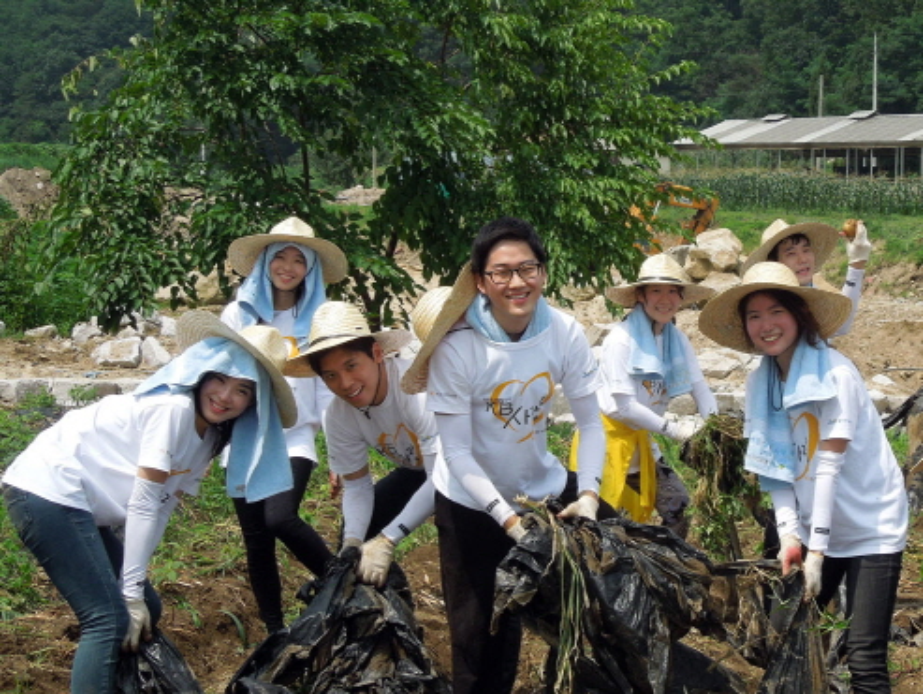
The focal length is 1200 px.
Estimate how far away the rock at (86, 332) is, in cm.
1232.0
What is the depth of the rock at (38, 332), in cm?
1269.5
